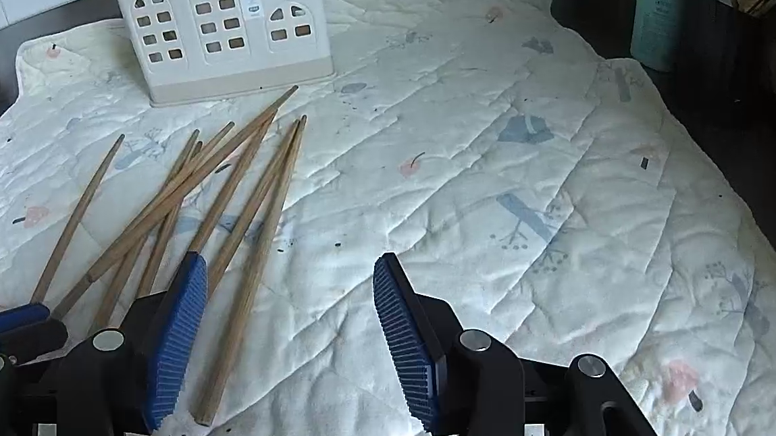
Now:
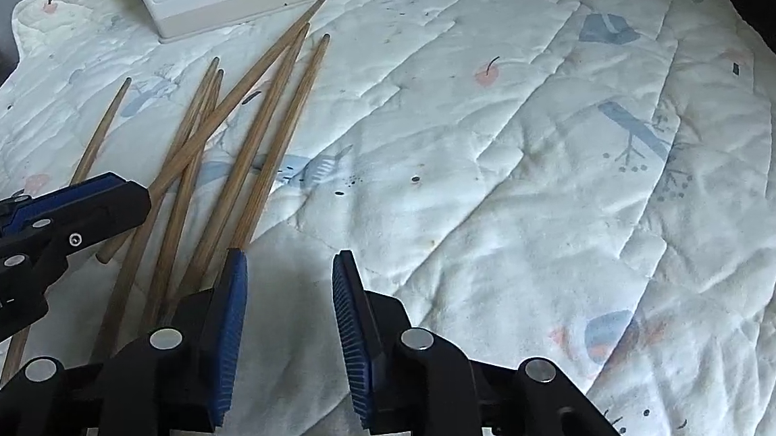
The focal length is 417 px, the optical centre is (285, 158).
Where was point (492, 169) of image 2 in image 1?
[399, 241]
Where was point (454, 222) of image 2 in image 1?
[361, 278]
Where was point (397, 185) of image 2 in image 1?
[323, 248]
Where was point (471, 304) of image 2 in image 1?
[365, 335]
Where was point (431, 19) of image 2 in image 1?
[378, 115]
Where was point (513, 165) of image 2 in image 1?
[416, 240]
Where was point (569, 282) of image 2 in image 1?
hidden
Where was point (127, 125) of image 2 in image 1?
[119, 177]
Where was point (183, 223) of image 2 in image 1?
[160, 261]
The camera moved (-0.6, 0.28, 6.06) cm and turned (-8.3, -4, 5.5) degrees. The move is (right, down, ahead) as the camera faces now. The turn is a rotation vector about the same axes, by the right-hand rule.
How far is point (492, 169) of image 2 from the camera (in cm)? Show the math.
In image 1: (399, 241)
Lens distortion: too large to triangulate
Depth ≈ 15.4 cm
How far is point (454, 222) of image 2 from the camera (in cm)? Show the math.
In image 1: (361, 278)
Lens distortion: too large to triangulate
Depth ≈ 14.5 cm
